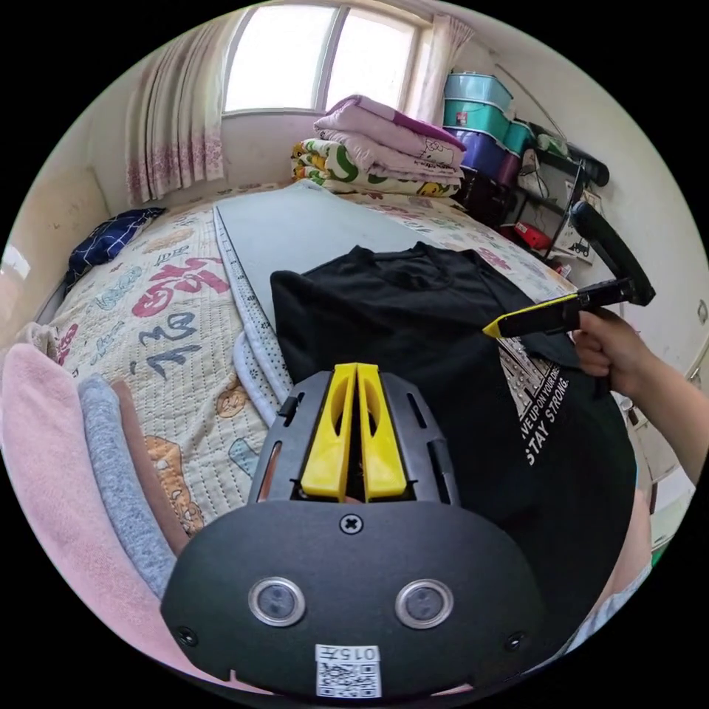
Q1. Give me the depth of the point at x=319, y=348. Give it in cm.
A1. 20.3 cm

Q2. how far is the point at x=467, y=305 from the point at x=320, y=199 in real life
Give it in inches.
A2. 27.4 in

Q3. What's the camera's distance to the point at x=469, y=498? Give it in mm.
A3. 133 mm

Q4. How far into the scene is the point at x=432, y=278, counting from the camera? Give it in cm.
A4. 32.7 cm

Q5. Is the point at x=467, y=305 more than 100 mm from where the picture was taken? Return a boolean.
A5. True

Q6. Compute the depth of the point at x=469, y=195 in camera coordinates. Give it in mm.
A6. 1133 mm

